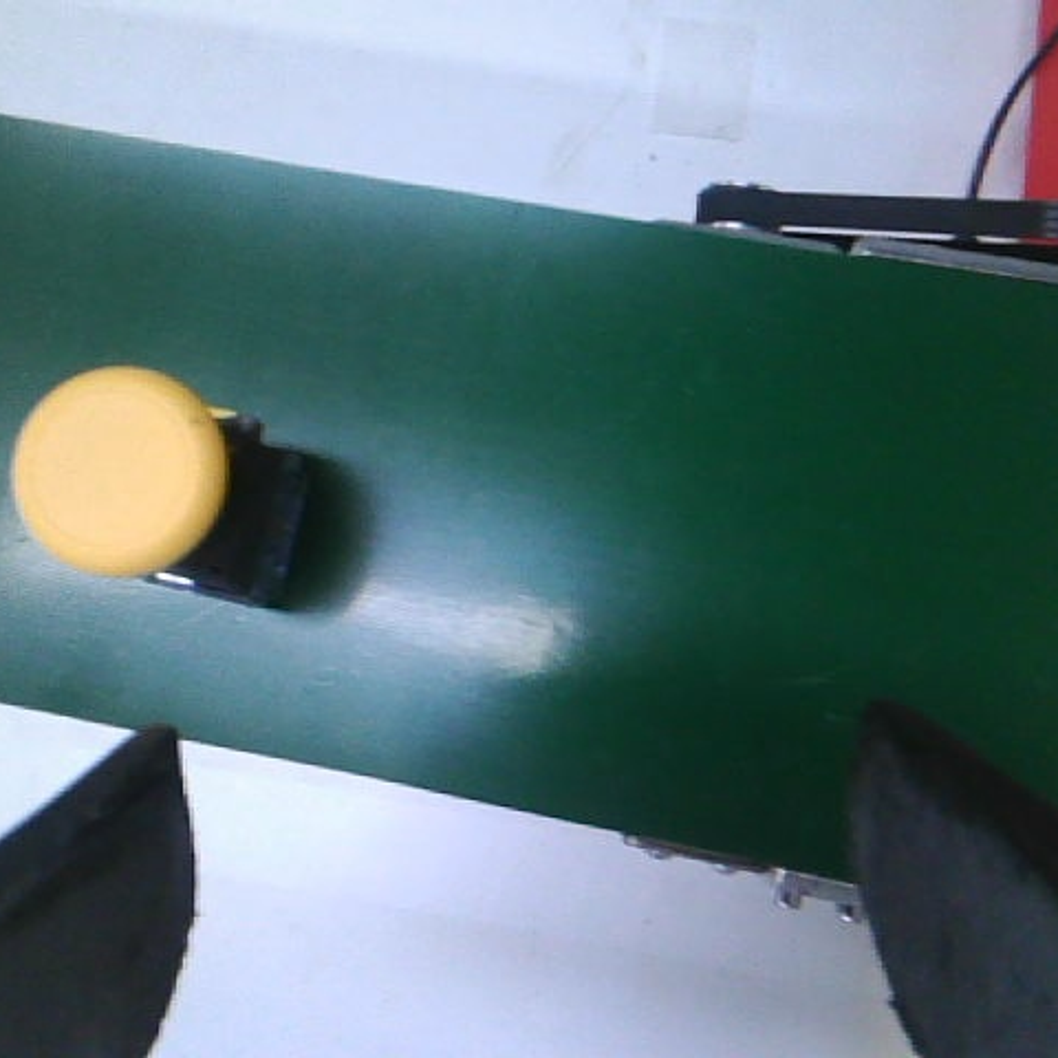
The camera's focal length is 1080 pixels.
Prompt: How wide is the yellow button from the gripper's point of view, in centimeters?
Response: about 4 cm

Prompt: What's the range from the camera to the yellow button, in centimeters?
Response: about 19 cm

